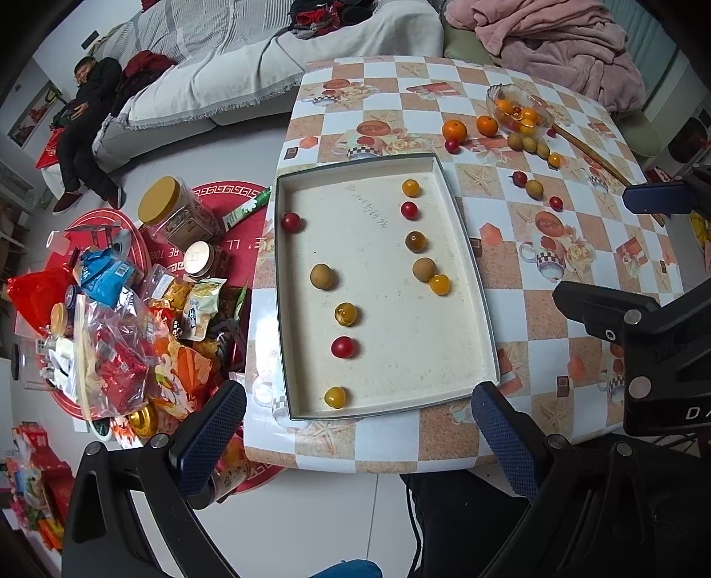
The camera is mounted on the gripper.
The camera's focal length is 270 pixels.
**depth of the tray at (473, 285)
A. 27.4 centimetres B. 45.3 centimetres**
A.

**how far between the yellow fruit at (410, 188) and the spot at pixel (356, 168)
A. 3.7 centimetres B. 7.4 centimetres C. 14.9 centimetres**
B.

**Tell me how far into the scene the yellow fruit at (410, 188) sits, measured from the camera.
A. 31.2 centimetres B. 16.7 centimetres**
A.

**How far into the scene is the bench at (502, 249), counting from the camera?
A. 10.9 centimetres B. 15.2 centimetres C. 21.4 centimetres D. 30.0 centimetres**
D.

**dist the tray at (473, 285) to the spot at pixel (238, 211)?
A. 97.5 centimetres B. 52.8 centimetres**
B.

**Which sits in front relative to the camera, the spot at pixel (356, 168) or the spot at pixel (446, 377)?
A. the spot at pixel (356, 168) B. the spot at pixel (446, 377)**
B.

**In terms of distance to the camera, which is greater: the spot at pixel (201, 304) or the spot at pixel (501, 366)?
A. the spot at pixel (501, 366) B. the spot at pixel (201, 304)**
B.

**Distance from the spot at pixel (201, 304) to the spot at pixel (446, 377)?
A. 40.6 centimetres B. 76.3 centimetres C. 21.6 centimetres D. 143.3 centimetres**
A.

